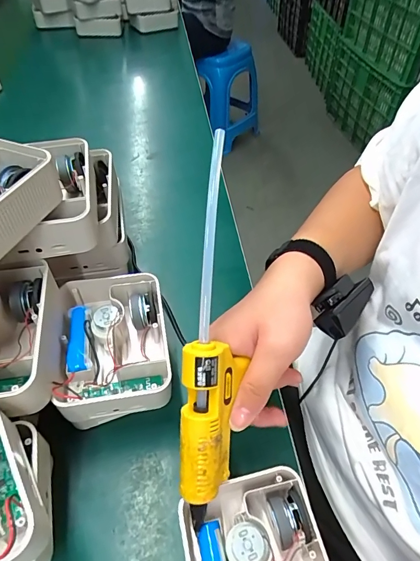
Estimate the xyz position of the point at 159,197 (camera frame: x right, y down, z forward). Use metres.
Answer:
(-0.084, -0.137, 0.621)

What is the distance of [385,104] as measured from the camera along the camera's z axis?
1775 millimetres

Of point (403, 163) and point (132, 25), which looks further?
point (132, 25)

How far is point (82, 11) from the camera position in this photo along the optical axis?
3.309 ft

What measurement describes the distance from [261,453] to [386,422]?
135 mm

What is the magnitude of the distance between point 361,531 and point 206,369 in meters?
0.282

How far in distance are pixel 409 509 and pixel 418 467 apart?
0.130ft

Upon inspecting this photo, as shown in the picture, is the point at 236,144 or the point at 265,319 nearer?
the point at 265,319

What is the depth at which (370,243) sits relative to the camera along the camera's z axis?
43.3 cm

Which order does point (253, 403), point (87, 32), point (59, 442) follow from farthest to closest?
point (87, 32) > point (59, 442) > point (253, 403)

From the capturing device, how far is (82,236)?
32.3 cm

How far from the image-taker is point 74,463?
1.123 feet

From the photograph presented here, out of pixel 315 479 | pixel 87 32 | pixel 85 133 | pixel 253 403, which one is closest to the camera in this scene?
pixel 253 403

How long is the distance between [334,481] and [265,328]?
9.22 inches

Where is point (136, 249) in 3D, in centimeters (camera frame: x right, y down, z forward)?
(-10.2, -4.3, 51.9)

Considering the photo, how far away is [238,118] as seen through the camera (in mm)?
2015

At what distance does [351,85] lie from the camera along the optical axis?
196.6 centimetres

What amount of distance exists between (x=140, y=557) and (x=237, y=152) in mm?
1985

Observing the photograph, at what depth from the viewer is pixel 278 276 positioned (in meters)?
0.348

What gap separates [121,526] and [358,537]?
246 mm

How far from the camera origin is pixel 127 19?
44.18 inches

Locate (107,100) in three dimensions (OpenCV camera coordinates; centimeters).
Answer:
(-23.6, -41.4, 86.3)
